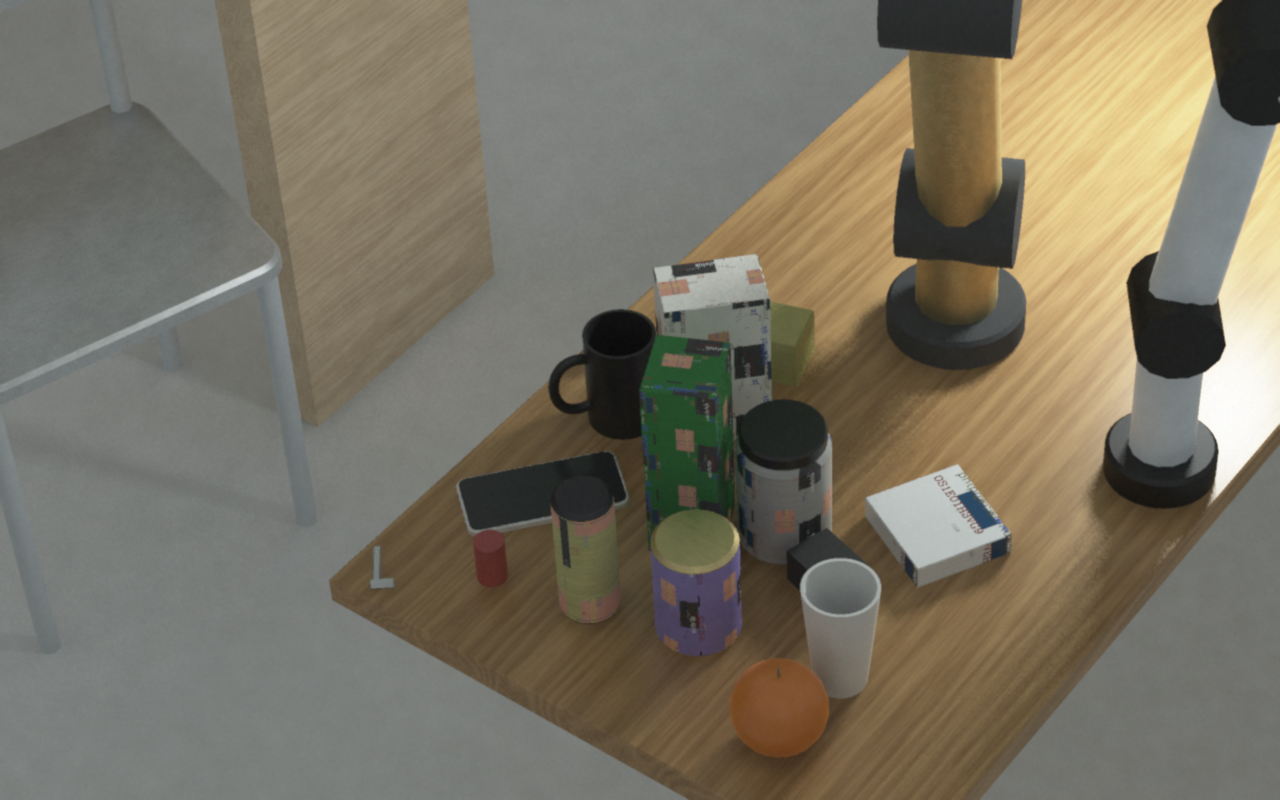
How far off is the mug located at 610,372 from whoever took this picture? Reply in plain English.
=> The mug located at 610,372 has a depth from the camera of 272 cm.
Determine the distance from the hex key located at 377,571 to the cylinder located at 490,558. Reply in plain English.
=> Straight-line distance, the hex key located at 377,571 to the cylinder located at 490,558: 11 cm.
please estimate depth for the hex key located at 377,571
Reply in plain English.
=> The z-distance from the camera to the hex key located at 377,571 is 266 cm.
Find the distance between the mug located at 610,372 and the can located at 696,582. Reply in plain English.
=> The 3D distance between the mug located at 610,372 and the can located at 696,582 comes to 28 cm.
